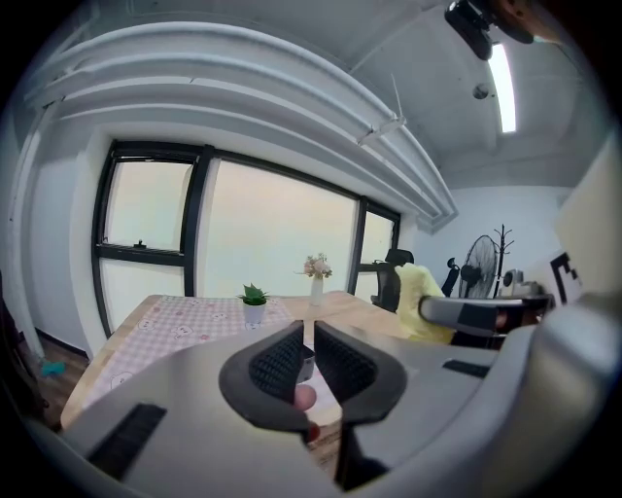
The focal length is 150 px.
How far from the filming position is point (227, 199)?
1097mm

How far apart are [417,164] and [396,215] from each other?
1.10m

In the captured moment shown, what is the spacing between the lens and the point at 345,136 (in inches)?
39.75

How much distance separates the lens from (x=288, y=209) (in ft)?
4.47

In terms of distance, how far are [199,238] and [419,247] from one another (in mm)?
3012

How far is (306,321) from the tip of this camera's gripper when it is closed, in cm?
66.0

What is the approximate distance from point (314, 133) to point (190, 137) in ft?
3.13

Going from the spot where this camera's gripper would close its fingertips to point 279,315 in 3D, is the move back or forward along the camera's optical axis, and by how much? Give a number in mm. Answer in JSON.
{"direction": "forward", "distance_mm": 600}

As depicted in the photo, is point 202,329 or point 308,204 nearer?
point 202,329

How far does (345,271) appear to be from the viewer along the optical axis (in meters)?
1.78

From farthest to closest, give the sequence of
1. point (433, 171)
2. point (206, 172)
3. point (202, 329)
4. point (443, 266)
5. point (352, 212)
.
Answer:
point (443, 266) → point (352, 212) → point (433, 171) → point (206, 172) → point (202, 329)

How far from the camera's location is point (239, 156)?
3.401 ft

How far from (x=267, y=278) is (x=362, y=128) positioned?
4.817ft

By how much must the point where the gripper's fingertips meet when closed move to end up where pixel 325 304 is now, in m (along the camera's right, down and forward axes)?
(0.089, 0.318, 0.821)

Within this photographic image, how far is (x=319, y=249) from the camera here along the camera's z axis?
5.150ft

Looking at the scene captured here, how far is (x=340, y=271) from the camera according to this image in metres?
1.74

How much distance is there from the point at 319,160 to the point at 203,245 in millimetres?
1165

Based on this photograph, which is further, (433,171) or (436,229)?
(436,229)

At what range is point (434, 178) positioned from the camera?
125.9 centimetres

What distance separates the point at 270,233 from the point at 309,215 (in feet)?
1.46

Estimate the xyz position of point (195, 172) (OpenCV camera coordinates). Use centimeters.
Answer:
(-86.7, -57.7, 87.2)

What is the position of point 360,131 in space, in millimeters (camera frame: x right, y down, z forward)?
(374, -883, 905)

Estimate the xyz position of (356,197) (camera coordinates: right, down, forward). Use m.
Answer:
(0.569, -0.632, 1.726)

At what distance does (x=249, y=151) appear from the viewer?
3.262ft

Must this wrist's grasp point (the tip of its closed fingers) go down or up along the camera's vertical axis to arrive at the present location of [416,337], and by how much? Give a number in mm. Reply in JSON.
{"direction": "down", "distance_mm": 41}

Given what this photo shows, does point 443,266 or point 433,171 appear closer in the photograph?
point 433,171

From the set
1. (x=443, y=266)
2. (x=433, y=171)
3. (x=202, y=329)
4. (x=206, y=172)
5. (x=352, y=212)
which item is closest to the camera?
(x=202, y=329)
